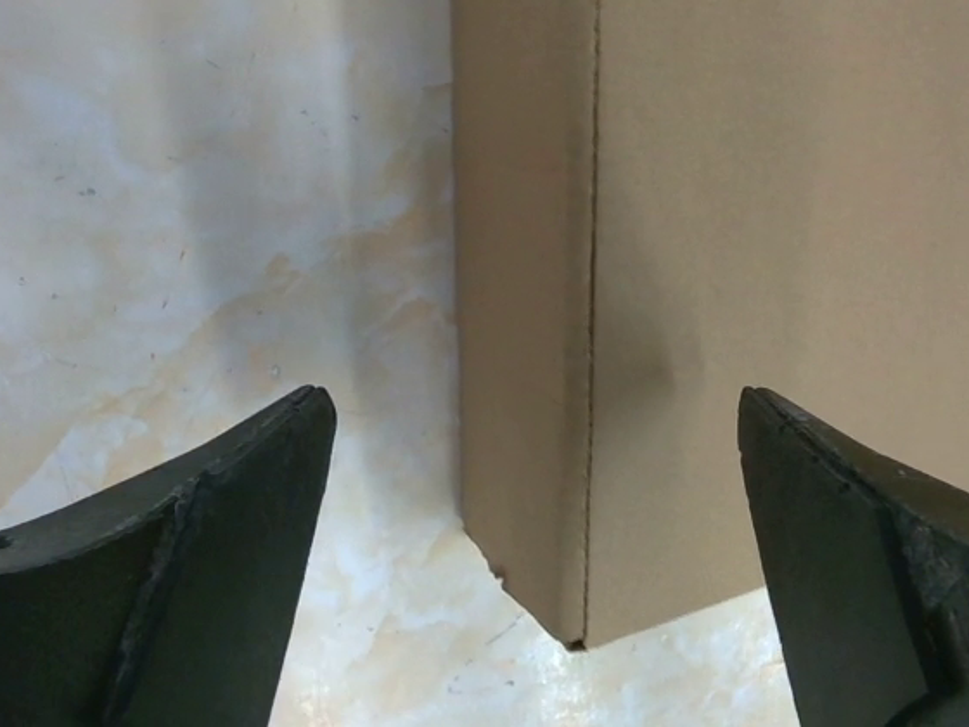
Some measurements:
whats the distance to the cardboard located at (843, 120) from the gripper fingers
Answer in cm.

The gap is 9.6 cm.

